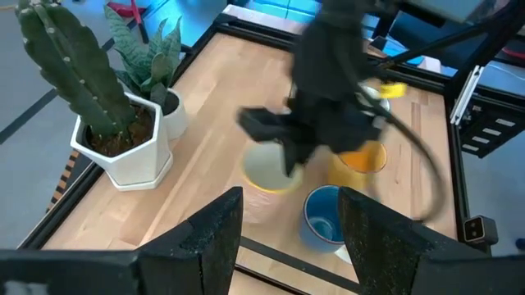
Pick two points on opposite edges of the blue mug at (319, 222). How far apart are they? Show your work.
Actual size ≈ 9.1 cm
Edges: (316, 189), (323, 251)
Size in pixels = √((323 - 316)² + (251 - 189)²) = 62 px
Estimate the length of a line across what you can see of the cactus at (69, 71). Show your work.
Actual size ≈ 6.7 cm
Edges: (51, 83), (102, 51)
Size in pixels = √((102 - 51)² + (83 - 51)²) = 60 px
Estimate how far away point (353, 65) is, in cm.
23.4
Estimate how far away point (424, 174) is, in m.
0.612
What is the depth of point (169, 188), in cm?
53.1
